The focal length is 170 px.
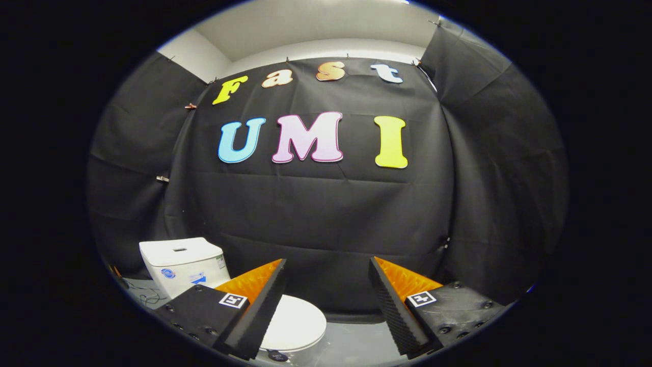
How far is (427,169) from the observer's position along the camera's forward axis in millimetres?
606

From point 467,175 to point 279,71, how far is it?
128.0 centimetres

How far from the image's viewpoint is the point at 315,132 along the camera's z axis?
27.73 inches

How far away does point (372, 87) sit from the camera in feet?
2.29

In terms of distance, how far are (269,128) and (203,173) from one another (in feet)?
1.63

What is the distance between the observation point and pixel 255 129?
76.0cm

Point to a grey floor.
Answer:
[356,341]

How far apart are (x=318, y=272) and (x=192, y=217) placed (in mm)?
841

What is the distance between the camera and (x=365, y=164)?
64.7cm

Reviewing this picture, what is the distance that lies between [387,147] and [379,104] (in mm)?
267

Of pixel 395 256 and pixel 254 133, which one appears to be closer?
pixel 395 256

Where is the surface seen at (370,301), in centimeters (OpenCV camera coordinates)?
(17.7, 56.3, 56.4)

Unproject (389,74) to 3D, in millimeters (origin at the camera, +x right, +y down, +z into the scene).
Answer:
(346, -774, 695)

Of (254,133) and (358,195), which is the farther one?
(254,133)

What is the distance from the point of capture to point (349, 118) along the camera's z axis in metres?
0.69

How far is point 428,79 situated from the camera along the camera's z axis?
2.181 ft

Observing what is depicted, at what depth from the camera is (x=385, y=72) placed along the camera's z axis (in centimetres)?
70.0

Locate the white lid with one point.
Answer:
(298, 323)

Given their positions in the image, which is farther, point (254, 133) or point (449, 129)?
point (254, 133)
